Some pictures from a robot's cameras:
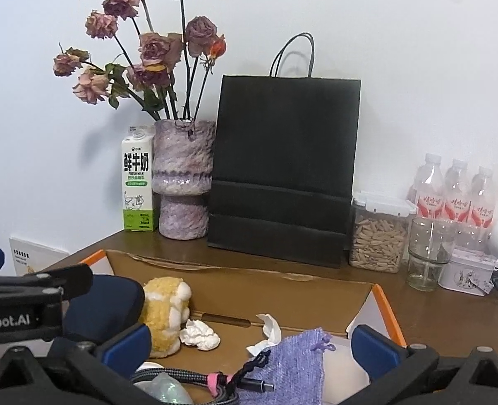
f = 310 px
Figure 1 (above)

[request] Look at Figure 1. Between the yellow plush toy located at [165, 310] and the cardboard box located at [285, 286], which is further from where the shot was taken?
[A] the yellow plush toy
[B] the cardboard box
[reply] B
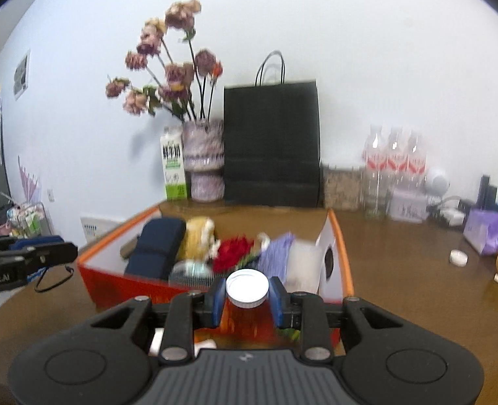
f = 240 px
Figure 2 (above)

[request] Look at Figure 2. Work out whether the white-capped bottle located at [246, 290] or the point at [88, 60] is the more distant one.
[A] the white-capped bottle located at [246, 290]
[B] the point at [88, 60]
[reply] B
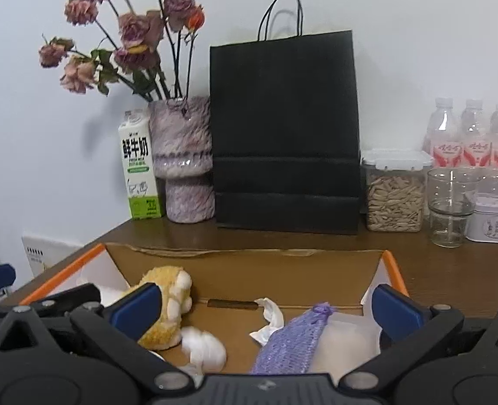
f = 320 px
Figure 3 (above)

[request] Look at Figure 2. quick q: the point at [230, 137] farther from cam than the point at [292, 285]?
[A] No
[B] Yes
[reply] B
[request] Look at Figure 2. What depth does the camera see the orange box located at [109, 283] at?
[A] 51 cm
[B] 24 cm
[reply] B
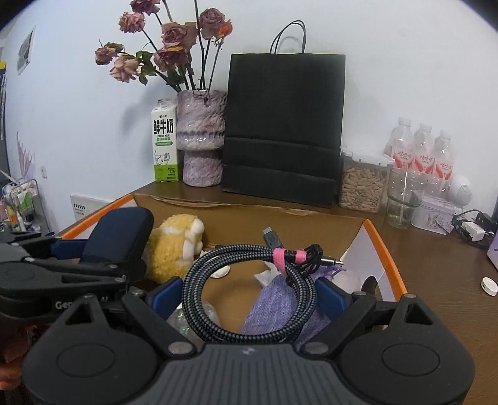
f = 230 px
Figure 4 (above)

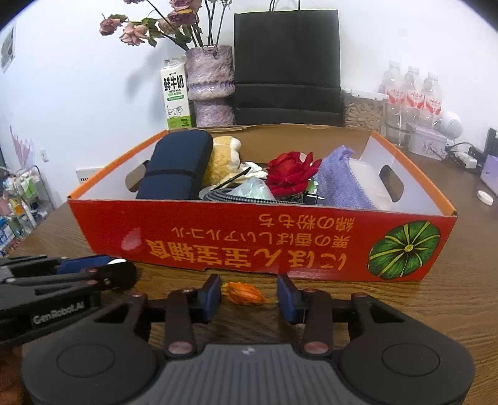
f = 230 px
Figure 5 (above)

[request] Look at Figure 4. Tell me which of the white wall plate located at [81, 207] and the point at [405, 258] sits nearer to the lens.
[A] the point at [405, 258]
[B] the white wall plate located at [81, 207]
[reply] A
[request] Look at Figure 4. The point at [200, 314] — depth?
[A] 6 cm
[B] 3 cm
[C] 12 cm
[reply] C
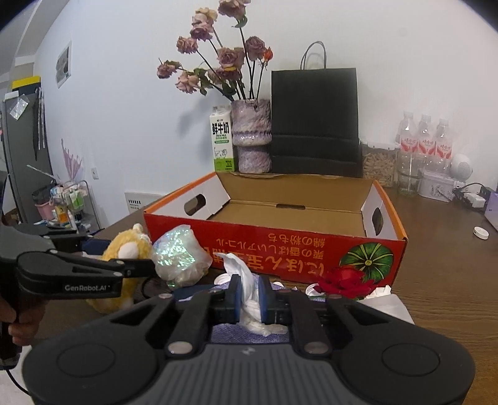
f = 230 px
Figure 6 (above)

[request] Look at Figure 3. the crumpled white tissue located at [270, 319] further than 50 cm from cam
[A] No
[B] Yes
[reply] A
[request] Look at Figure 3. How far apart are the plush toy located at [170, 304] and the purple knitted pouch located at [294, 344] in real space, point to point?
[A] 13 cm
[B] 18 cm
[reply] A
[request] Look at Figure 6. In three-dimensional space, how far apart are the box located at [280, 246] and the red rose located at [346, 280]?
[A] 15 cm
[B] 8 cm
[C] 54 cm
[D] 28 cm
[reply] B
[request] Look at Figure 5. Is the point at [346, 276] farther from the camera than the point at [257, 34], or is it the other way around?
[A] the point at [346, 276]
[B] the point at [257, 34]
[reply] B
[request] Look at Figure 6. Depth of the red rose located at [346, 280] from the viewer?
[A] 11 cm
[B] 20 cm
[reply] B
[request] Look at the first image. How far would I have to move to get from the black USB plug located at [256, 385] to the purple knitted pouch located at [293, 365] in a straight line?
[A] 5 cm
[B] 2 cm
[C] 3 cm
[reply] C
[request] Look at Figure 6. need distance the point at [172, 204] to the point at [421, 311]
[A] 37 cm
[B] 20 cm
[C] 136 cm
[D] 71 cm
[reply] A
